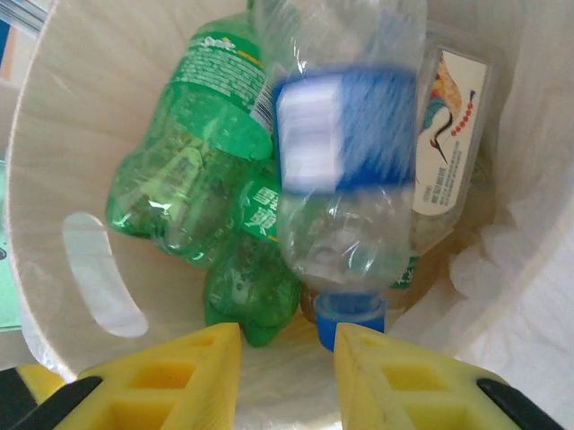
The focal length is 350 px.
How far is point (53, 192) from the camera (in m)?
0.199
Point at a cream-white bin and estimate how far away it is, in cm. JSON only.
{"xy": [108, 54], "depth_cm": 22.0}
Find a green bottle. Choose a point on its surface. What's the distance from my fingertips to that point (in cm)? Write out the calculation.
Where the fingertips would meet: pixel (290, 341), depth ≈ 9.4 cm
Green bottle: pixel (176, 185), depth ≈ 15.6 cm
Forward = object depth − fingertip depth = 15.6 − 9.4 = 6.2 cm
Right of the fingertips ≈ -5.0 cm
Down from the fingertips ≈ -4.7 cm
Total distance = √(forward² + right² + down²) = √(6.2² + (-5.0)² + (-4.7)²) = 9.2 cm
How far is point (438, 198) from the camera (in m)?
0.173
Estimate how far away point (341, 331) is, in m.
0.088
